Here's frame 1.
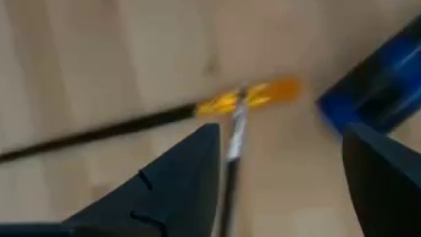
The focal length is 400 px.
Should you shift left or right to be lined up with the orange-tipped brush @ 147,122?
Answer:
left
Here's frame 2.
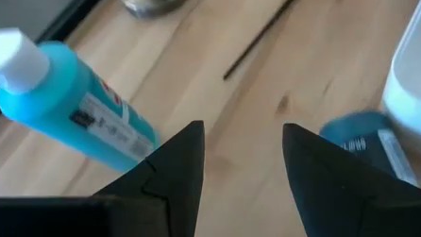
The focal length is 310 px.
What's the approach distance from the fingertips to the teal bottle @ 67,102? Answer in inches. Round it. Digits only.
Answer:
2
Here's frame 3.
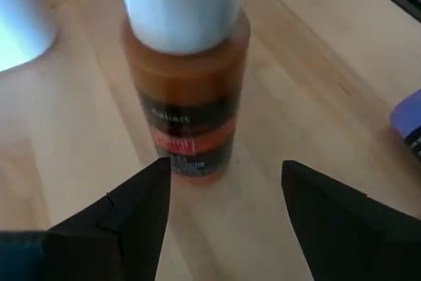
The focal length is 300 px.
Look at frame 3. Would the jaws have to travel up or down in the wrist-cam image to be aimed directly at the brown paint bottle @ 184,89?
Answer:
up
